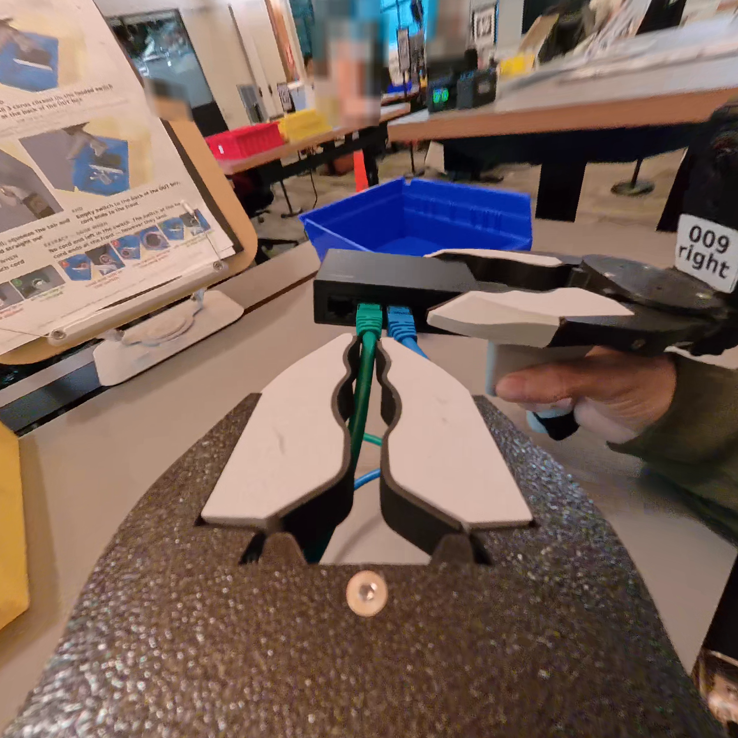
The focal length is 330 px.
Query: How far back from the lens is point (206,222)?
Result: The image puts point (206,222) at a depth of 44.5 cm.
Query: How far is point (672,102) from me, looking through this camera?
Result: From the lens, point (672,102) is about 40.8 cm away.
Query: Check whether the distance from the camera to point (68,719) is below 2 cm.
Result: no
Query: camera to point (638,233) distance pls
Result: From where the picture was taken, point (638,233) is about 48.3 cm away.
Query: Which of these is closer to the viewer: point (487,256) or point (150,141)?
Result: Looking at point (487,256) and point (150,141), what sits nearer the lens is point (487,256).
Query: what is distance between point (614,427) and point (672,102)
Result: The vector from point (614,427) to point (672,102) has a length of 47.5 cm.
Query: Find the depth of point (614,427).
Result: From the viewpoint of this photo, point (614,427) is 20.6 cm away.
